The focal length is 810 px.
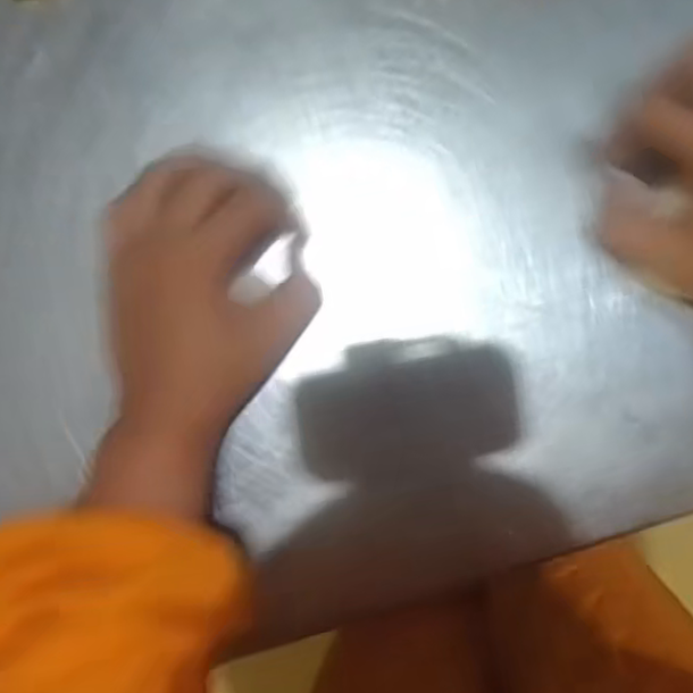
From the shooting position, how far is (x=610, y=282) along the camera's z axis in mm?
408

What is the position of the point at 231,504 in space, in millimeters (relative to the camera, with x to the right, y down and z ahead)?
(-58, 81, 409)

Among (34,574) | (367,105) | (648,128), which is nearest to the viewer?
(34,574)

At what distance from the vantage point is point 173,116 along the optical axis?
16.50 inches

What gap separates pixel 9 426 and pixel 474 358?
0.789 feet

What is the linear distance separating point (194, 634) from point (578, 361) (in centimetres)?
22.6

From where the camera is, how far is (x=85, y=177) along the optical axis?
418 millimetres

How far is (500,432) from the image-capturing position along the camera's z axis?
0.415 m

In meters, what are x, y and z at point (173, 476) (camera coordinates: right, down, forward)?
(-0.078, 0.059, 0.366)

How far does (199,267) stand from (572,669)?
1.217ft

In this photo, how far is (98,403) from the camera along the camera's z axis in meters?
0.420

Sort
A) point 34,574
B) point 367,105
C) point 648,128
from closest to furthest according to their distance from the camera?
point 34,574 < point 648,128 < point 367,105

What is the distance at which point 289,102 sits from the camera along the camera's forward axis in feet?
1.371

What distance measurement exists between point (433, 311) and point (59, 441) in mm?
203

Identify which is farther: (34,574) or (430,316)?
(430,316)

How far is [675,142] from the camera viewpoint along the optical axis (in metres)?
0.373

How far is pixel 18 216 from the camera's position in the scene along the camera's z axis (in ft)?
1.380

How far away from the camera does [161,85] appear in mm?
420

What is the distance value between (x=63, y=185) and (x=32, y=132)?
30 mm

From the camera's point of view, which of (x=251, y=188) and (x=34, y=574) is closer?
(x=34, y=574)

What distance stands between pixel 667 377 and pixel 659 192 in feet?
0.305

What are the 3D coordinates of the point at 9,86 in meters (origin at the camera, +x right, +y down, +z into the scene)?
(-0.167, -0.129, 0.416)
